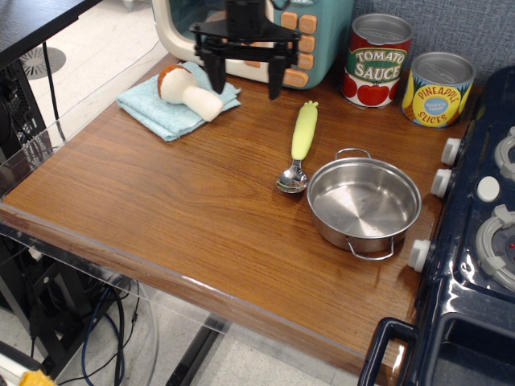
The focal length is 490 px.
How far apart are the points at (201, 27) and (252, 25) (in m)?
0.054
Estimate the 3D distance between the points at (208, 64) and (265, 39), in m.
0.062
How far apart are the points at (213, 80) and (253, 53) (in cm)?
5.0
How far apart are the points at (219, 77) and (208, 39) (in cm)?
3.8
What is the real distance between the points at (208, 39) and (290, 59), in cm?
8.0
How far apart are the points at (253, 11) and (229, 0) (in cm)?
2.2
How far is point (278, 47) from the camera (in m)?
0.454
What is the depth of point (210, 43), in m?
0.464
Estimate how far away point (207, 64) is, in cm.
47.2
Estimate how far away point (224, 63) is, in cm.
49.6
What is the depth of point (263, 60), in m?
0.468
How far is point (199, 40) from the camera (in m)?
0.467
